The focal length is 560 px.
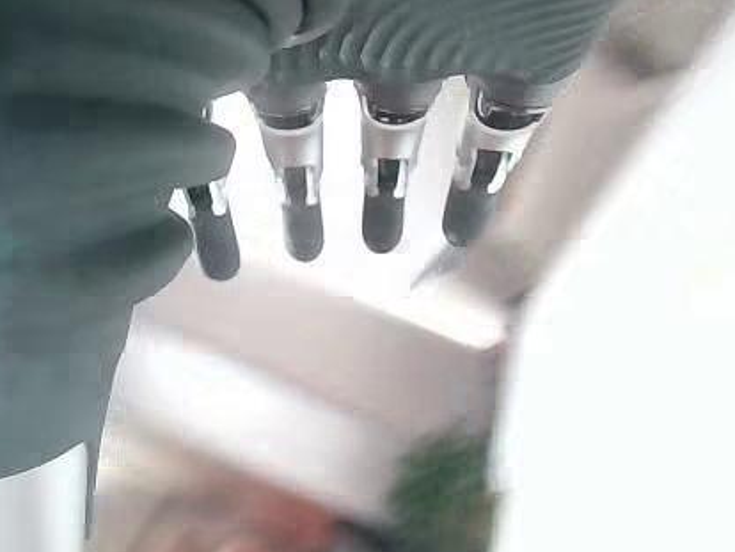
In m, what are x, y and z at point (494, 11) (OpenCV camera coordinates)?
(0.017, -0.035, 0.083)

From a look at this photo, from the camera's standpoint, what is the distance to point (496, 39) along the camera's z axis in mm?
88

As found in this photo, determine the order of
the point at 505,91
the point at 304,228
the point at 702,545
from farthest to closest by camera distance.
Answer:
the point at 702,545 → the point at 304,228 → the point at 505,91

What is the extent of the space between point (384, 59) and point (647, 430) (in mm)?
837

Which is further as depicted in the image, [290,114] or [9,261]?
[290,114]

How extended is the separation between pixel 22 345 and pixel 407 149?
0.130 m

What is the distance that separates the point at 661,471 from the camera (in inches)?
28.38

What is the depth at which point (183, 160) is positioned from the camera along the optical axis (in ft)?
0.239

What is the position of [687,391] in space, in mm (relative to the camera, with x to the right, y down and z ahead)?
(413, 152, 745)

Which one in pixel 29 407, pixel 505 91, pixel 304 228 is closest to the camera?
pixel 29 407

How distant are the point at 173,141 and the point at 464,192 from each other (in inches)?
4.60

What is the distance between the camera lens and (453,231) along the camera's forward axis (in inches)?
8.06

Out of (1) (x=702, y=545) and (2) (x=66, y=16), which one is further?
(1) (x=702, y=545)

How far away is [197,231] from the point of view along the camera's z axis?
0.161 m

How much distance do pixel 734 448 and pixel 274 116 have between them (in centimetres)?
68.5

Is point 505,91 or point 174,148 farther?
point 505,91

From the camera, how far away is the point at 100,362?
3.17 inches

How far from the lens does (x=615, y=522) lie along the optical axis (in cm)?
76.4

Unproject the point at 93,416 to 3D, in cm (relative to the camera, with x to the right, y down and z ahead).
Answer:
(-4.8, 2.4, 9.2)

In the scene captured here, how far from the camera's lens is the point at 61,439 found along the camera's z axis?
8.4cm

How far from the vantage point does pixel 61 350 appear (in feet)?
0.233

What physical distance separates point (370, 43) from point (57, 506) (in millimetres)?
104
